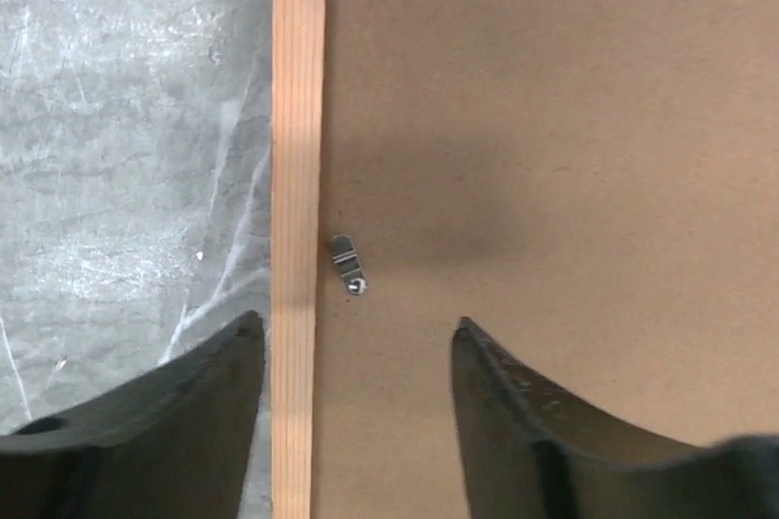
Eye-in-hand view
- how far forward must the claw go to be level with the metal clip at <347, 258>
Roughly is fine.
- 3 centimeters along the approach axis.
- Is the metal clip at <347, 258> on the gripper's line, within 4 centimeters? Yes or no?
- Yes.
